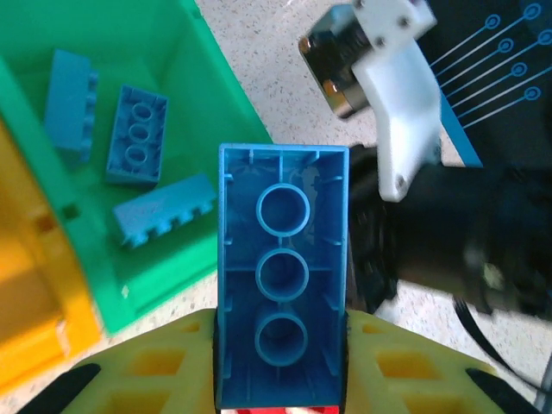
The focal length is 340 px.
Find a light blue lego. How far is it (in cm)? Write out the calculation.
Pixel: (166, 209)
Edges: (156, 189), (173, 228)
Span in pixels = √((173 - 156)² + (228 - 189)²) = 43 px
Real span ≈ 2.8 cm
Distance from the camera = focal length × real span / span in pixels = 340 × 2.8 / 43 = 22.1 cm
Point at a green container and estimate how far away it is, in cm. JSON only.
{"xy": [150, 45], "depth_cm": 24.3}
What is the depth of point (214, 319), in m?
0.083
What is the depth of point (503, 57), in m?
0.457
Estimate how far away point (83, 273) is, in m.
0.138
